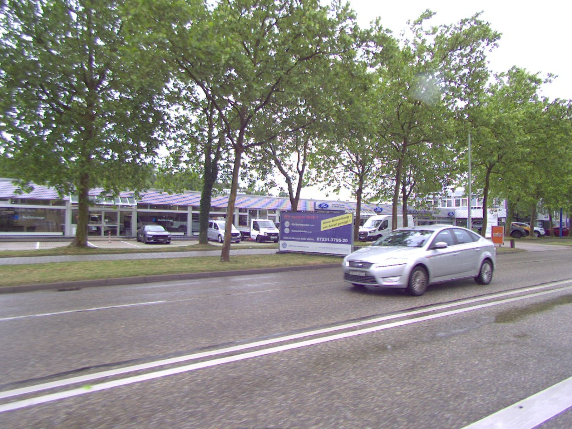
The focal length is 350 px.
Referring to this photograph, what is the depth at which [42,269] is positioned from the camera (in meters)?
9.84

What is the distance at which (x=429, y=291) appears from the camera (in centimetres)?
780

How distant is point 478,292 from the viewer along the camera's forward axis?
25.4ft

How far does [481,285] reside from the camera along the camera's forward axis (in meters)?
8.58

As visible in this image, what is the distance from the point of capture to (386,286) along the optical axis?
27.3 ft

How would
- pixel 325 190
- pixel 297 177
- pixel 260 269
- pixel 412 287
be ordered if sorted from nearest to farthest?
pixel 412 287 → pixel 260 269 → pixel 297 177 → pixel 325 190

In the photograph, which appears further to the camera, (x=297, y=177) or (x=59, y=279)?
(x=297, y=177)

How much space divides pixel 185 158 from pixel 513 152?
61.3 ft

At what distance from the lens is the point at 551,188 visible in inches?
1397

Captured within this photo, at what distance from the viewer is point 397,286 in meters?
8.37

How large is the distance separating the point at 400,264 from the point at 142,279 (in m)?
6.90

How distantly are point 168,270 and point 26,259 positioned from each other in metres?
5.55

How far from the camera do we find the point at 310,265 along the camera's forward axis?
13.3 metres

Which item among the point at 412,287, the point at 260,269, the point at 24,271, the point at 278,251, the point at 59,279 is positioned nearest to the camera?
the point at 412,287

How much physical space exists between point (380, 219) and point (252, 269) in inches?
809

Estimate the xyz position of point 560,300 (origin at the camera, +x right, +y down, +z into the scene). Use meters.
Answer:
(5.29, 1.60, 7.05)

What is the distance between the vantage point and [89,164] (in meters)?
12.2

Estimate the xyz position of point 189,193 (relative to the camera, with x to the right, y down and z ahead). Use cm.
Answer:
(-913, -194, 3286)

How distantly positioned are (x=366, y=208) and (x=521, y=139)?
26.3m

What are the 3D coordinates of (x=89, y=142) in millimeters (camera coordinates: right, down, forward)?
(-7109, -2498, 12452)

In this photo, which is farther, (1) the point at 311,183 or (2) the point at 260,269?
(1) the point at 311,183

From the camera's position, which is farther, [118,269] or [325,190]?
[325,190]

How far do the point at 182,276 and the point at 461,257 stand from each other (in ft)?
24.7
